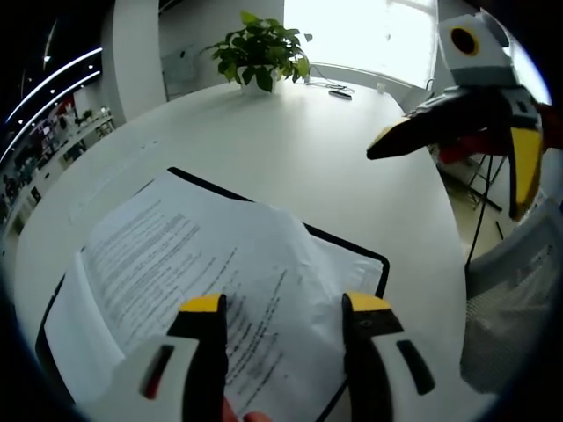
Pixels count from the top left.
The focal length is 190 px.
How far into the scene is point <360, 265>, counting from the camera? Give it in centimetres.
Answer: I'd estimate 13.9 cm.
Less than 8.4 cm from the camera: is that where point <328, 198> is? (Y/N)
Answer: N
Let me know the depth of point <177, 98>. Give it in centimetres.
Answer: 243.3 cm or so.
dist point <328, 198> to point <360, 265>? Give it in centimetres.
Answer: They're about 9.1 cm apart.
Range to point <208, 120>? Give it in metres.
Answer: The camera is 0.405 m from point <208, 120>.
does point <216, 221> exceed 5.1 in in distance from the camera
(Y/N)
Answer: Y
